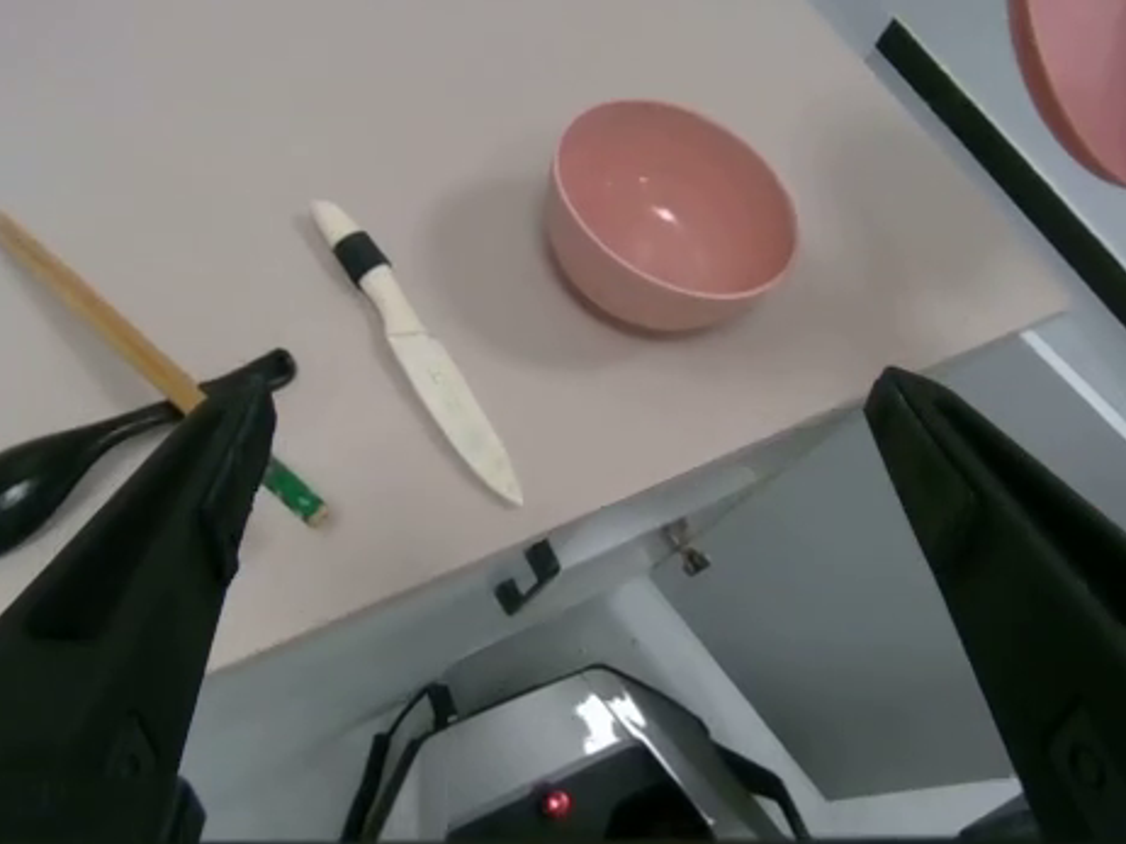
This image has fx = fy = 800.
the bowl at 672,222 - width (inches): 6
